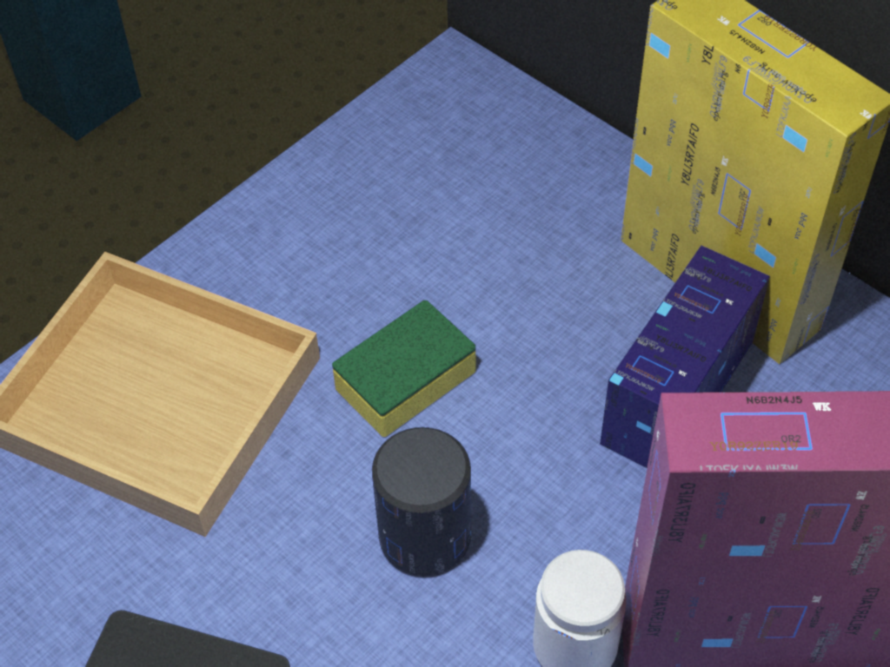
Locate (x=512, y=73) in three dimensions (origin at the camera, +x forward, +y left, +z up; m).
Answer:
(1.484, -0.069, 0.265)

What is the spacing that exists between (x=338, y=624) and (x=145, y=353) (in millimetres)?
314

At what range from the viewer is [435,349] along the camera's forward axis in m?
1.232

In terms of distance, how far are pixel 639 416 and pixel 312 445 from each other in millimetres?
275

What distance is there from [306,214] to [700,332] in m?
0.410

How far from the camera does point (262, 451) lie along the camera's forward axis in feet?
4.007

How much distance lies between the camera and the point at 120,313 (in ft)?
4.282

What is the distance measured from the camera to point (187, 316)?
1302 mm

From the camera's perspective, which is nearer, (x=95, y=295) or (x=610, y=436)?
(x=610, y=436)

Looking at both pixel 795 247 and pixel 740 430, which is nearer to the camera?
pixel 740 430

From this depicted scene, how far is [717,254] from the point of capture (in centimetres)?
121.5

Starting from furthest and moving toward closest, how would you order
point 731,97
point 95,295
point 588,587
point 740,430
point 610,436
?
point 95,295
point 610,436
point 731,97
point 588,587
point 740,430

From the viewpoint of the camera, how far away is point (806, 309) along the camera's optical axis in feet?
4.005

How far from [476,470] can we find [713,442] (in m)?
0.372

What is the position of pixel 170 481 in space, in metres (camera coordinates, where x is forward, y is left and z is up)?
(1.202, 0.226, -0.122)

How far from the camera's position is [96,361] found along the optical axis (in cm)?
127.5

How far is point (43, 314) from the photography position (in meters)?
2.372
